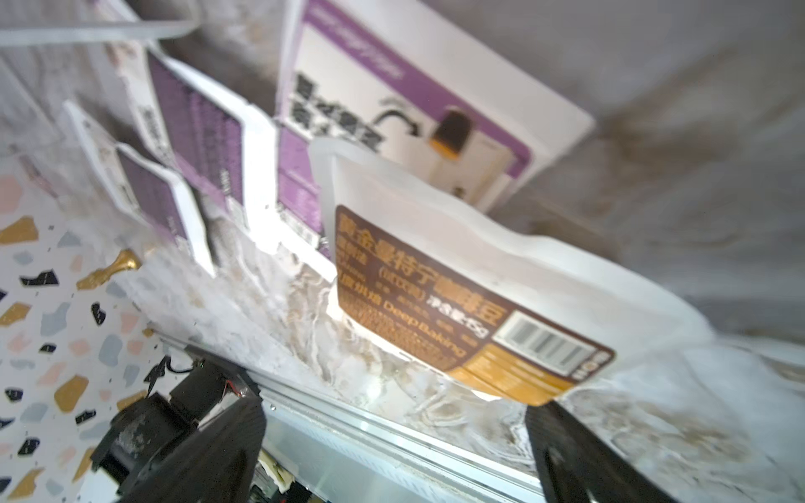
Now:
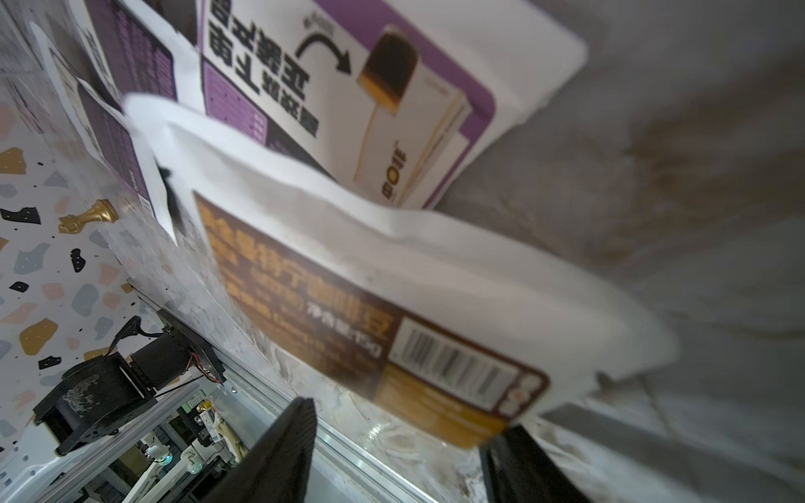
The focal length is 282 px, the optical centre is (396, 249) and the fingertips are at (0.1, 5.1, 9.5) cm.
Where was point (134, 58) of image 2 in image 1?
[202, 127]
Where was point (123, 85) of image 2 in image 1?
[182, 147]
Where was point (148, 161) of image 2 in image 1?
[187, 205]
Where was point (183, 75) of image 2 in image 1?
[254, 137]
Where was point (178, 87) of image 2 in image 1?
[245, 146]
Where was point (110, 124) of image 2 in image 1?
[149, 179]
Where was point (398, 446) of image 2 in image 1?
[444, 415]
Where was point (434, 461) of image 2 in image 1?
[480, 419]
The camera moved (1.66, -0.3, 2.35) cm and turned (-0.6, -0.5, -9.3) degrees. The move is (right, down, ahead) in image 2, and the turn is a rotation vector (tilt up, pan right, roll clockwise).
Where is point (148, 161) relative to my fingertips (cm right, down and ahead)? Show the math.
In image 1: (187, 205)
Lens distortion: small
With the camera's turn undone = (187, 205) rotated by (0.6, 0.5, 9.3) degrees = (200, 169)
Disparity in x = 200 - 148 = 52 px
Pixels from centre = 200 - 396 = -196 px
Depth = (focal length * move right - pixels from centre * move ahead) / disparity = (282 * 1.66 - (-196) * 2.35) / 52 = (468.12 - (-460.6)) / 52 = 928.72 / 52 = 17.9 cm
Right of the camera ~ -15.8 cm
Down from the camera ~ -5.2 cm
Offset = (right, down, depth) - fingertips = (-15.8, -5.2, 17.9) - (0.1, 5.1, 9.5) = (-15.9, -10.3, 8.4) cm
Between the fingers? no
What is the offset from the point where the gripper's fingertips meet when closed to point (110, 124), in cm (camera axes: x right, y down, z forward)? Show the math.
In image 1: (149, 179)
Lens distortion: small
With the camera's turn undone = (149, 179) rotated by (0.6, 0.5, 9.3) degrees = (167, 138)
Disparity in x = 167 - 110 = 57 px
Pixels from centre = 167 - 396 = -229 px
Depth = (focal length * move right - pixels from centre * move ahead) / disparity = (282 * 1.66 - (-229) * 2.35) / 57 = (468.12 - (-538.15)) / 57 = 1006.27 / 57 = 17.7 cm
Right of the camera ~ -18.0 cm
Down from the camera ~ -7.3 cm
Offset = (right, down, depth) - fingertips = (-18.0, -7.3, 17.7) - (0.1, 5.1, 9.5) = (-18.1, -12.4, 8.2) cm
Between the fingers? no
